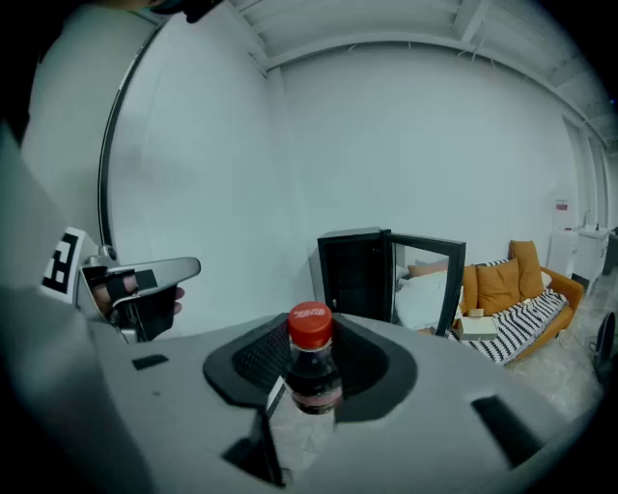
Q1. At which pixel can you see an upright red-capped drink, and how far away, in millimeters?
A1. (311, 331), 86 mm

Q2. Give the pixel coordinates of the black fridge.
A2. (356, 275)

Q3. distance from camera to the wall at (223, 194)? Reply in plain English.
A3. The camera sees the wall at (223, 194) at a depth of 604 mm.

